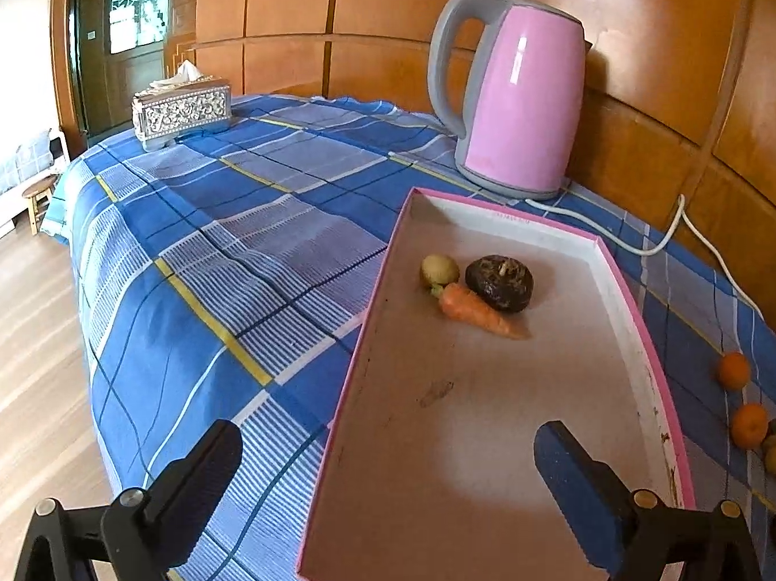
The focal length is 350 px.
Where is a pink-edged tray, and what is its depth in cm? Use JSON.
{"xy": [436, 515], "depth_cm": 13.5}
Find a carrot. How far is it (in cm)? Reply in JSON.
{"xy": [458, 303], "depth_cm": 20.9}
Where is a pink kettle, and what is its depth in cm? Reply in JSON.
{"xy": [522, 100], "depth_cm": 30.2}
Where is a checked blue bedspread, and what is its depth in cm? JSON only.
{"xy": [228, 256], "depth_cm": 24.4}
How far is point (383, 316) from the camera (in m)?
0.215
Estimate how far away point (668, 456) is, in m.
0.140
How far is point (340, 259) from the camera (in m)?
0.256
